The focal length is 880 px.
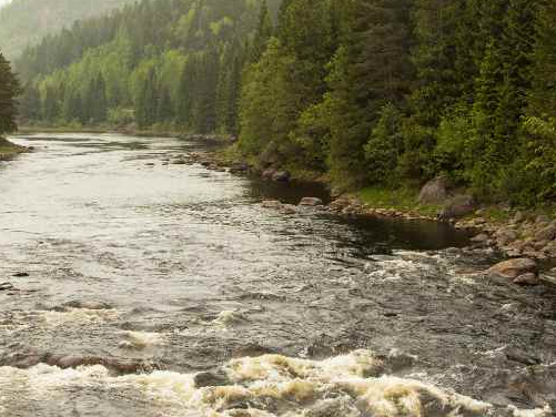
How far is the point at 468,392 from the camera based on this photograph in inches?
796

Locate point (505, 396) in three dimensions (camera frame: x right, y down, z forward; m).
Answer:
(5.11, 4.24, 20.05)

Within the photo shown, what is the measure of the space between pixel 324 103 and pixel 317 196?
885 centimetres

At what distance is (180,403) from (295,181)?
5502cm

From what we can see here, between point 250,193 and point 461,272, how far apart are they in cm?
3214

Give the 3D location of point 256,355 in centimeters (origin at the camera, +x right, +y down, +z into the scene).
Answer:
(-56, 380, 2278)

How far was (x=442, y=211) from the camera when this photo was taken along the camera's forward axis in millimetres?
50303

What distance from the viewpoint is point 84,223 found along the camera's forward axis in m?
47.7

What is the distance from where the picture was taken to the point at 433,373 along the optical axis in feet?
70.5

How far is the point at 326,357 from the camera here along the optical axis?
74.2 feet

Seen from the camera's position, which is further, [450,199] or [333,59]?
[333,59]

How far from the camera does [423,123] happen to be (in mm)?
55615

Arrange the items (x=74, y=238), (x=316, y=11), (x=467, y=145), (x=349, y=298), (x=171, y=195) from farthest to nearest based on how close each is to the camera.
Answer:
1. (x=316, y=11)
2. (x=171, y=195)
3. (x=467, y=145)
4. (x=74, y=238)
5. (x=349, y=298)

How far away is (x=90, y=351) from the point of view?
23.0 m

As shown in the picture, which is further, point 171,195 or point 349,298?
point 171,195

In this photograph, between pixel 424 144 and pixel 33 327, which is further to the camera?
pixel 424 144

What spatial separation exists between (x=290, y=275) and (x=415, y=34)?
98.9 feet

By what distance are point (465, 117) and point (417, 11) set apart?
876 centimetres

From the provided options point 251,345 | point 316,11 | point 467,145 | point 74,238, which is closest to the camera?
point 251,345

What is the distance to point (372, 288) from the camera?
31.1 m

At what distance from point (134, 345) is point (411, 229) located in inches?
1004

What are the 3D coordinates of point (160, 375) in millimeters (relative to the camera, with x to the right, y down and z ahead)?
(-2858, 4042, 21210)

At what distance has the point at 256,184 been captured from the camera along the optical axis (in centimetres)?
7218
